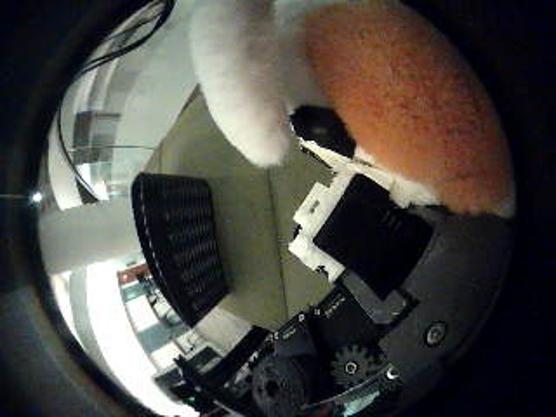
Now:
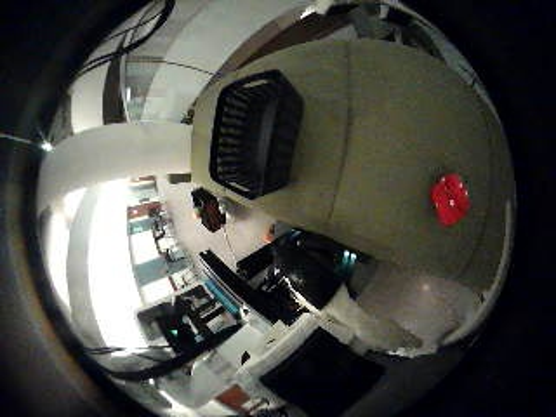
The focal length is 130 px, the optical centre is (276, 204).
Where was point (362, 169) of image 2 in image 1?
[309, 279]
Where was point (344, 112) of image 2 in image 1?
[262, 192]
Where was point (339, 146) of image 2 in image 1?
[269, 250]
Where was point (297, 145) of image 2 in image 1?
[222, 246]
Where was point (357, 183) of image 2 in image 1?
[307, 295]
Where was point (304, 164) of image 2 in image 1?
[237, 270]
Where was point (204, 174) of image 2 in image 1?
hidden
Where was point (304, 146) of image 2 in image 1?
[229, 249]
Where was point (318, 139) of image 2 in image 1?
[241, 241]
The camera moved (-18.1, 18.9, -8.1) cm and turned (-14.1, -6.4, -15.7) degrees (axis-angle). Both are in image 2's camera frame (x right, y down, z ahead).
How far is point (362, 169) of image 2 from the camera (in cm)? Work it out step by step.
Match in image 1: (309, 279)
Lens distortion: too large to triangulate
Depth by eye ≈ 30.8 cm
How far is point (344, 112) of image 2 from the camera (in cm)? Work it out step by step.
Match in image 1: (262, 192)
Lens distortion: too large to triangulate
Depth by eye ≈ 29.4 cm
